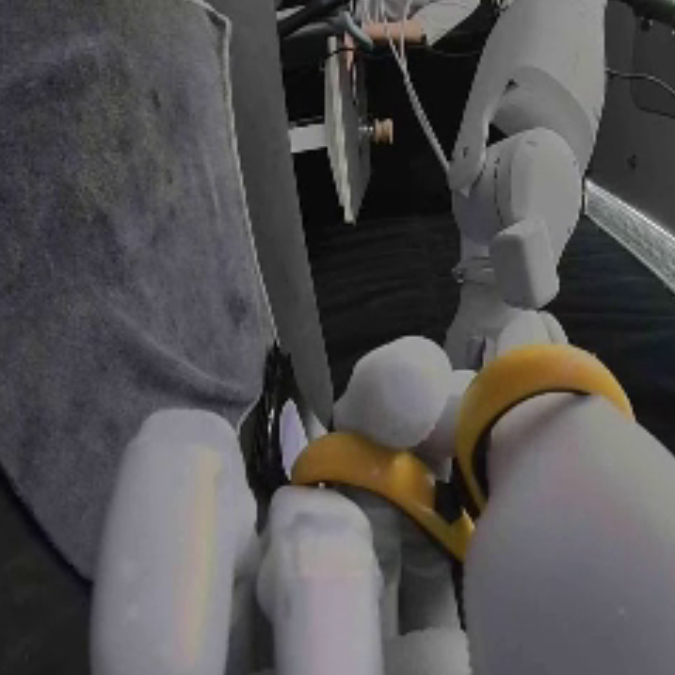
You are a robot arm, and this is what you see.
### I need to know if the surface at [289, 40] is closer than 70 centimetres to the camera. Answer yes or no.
No.

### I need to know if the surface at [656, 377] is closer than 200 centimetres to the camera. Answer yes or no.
Yes.

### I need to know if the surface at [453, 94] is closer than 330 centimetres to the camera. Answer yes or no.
Yes.

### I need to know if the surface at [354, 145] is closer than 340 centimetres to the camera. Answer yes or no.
Yes.

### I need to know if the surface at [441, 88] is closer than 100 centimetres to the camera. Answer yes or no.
No.

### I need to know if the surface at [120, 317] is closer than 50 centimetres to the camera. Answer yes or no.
Yes.

